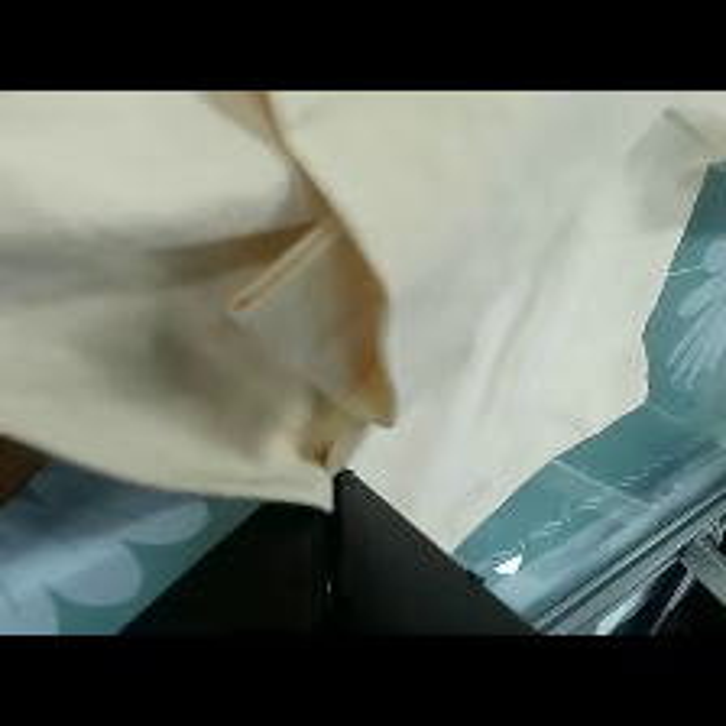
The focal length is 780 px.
Input: More than 20 cm between the camera and the spot at pixel (520,585)?
Output: Yes.
Input: More than 22 cm between the camera and the spot at pixel (717,406)?
Output: Yes.
Input: More than 20 cm between the camera and the spot at pixel (59,549)?
Output: No.
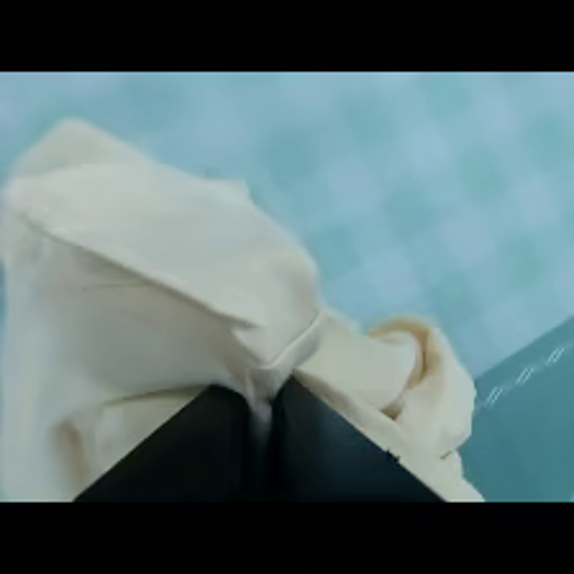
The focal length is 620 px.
Input: More than 20 cm between the camera and the spot at pixel (311,170)?
Output: Yes.
Input: More than 32 cm between the camera and the spot at pixel (347,108)?
Output: Yes.
Input: More than 100 cm between the camera and the spot at pixel (518,88)?
Output: No.
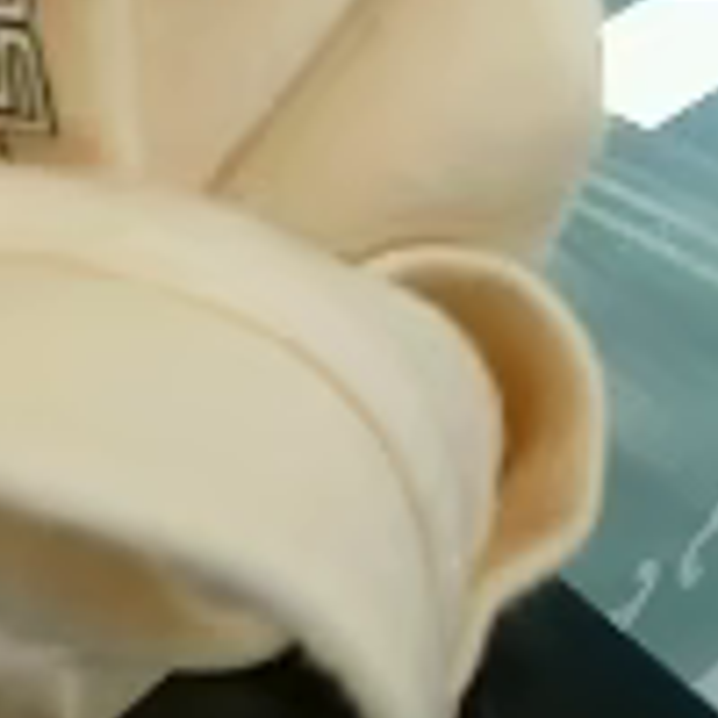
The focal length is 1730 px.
Input: More than 28 cm between the camera and the spot at pixel (700,527)?
Output: No.
Input: More than 36 cm between the camera and the spot at pixel (649,89)?
Output: No.
Input: More than 44 cm between the camera and the spot at pixel (613,355)?
Output: No.
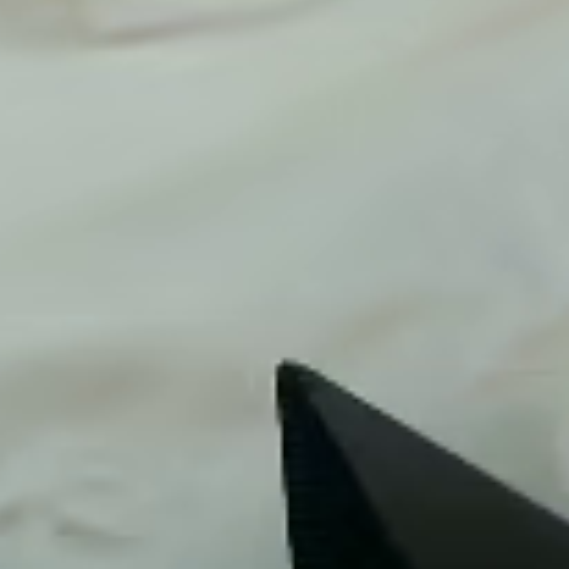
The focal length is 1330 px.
Input: More than 20 cm between the camera and the spot at pixel (212,566)?
Output: Yes.
Input: More than 20 cm between the camera and the spot at pixel (229,245)?
Output: Yes.
Input: More than 20 cm between the camera and the spot at pixel (207,8)?
Output: Yes.
